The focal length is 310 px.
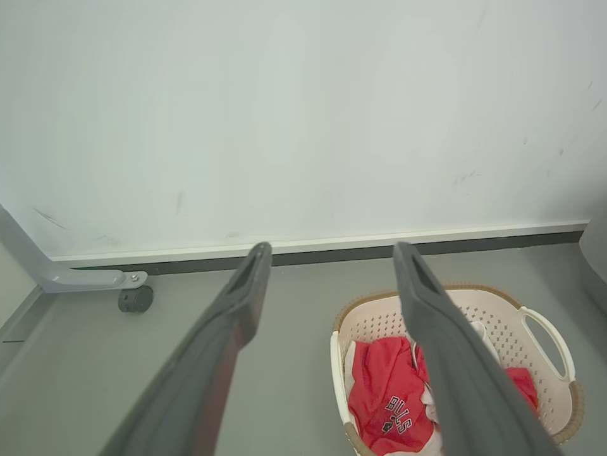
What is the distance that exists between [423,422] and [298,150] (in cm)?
45.8

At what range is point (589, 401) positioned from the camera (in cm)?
42.5

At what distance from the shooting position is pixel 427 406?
1.290 ft

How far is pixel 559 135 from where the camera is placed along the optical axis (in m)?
0.53

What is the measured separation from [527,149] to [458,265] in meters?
0.27

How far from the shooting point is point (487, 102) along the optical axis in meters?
0.50

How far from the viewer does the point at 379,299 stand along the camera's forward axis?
44.6cm

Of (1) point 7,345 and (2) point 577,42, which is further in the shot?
(1) point 7,345

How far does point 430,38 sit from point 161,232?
1.923 feet

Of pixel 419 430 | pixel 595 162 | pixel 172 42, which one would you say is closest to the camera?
pixel 419 430

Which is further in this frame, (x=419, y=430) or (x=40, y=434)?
(x=40, y=434)

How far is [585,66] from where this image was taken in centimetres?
46.5

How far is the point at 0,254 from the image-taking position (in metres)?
0.53

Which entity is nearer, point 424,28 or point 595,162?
point 424,28

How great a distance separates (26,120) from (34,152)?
55 mm

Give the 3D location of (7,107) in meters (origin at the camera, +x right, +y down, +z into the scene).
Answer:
(-0.451, -0.183, 0.495)

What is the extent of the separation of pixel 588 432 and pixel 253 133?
70.1 centimetres

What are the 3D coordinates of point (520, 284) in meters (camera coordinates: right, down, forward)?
(0.459, 0.119, 0.607)

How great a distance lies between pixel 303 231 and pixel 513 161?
1.428 feet

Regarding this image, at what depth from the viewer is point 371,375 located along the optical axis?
0.43 m

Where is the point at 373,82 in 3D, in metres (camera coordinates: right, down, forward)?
(0.110, -0.227, 0.483)

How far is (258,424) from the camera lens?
45.5 cm

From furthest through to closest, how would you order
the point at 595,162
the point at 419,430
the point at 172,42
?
the point at 595,162 → the point at 172,42 → the point at 419,430
